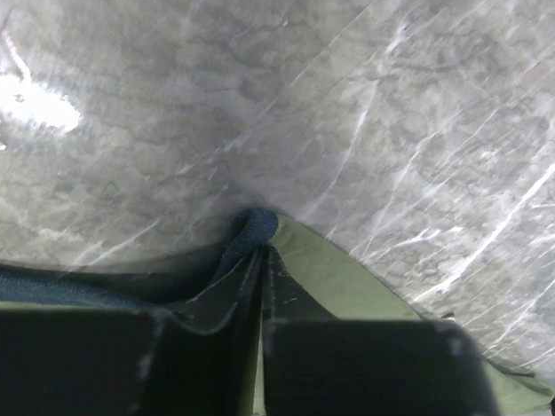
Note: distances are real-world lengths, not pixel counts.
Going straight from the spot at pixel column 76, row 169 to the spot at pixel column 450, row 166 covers 6.0 inches.
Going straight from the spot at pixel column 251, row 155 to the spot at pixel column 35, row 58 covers 2.7 inches.
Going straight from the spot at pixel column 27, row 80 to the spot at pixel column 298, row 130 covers 3.3 inches.
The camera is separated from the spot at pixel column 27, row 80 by 3.7 inches.
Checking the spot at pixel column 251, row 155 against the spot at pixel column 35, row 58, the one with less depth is the spot at pixel column 35, row 58.
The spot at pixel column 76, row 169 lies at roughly 4.3 inches from the camera.
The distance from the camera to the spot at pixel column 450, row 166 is 6.3 inches.
